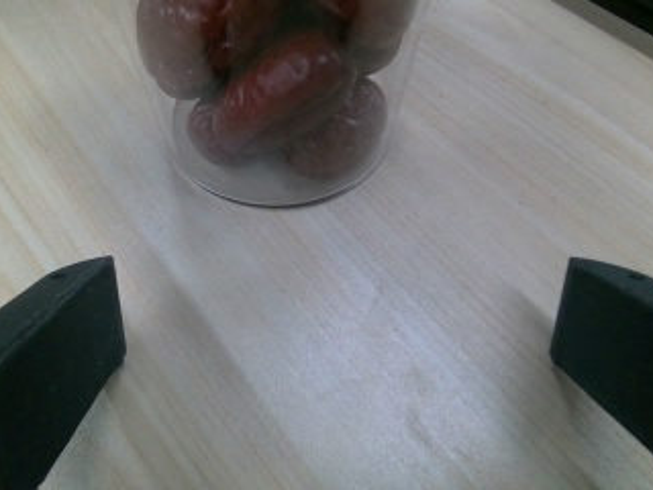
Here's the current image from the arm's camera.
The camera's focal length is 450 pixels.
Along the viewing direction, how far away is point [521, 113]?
132 mm
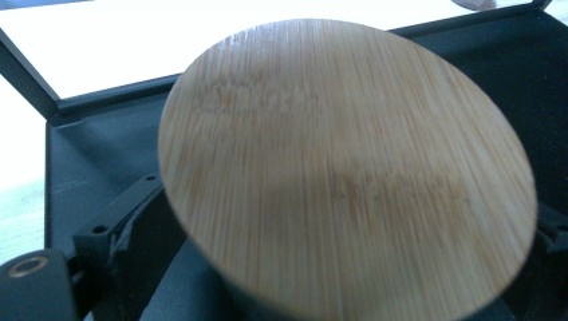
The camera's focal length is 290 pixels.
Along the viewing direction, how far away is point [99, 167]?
141 mm
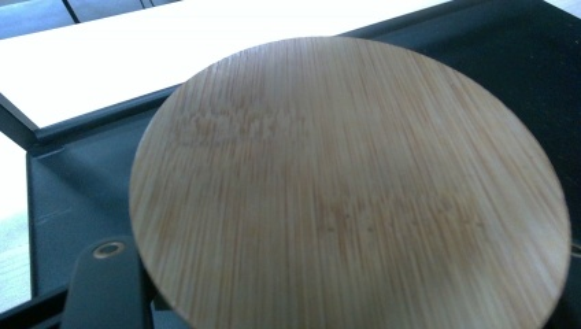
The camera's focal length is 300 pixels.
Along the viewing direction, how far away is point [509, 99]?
187 mm
